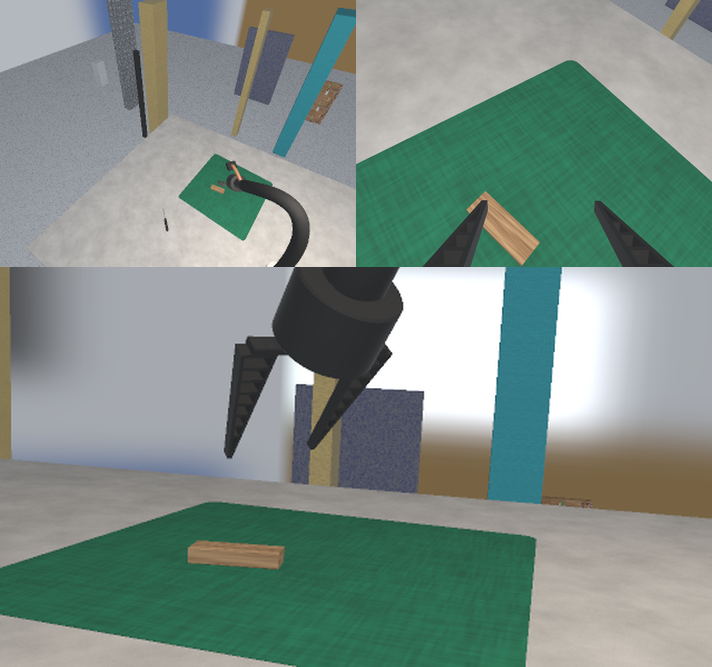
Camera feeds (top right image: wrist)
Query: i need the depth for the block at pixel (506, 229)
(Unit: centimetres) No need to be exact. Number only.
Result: 22
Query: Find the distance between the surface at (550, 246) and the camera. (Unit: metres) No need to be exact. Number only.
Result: 0.23
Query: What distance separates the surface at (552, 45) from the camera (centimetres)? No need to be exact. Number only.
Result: 39
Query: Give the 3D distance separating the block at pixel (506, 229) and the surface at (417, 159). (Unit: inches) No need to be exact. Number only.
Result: 5
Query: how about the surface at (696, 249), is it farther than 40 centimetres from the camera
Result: no
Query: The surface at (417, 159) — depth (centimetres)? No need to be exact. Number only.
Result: 26
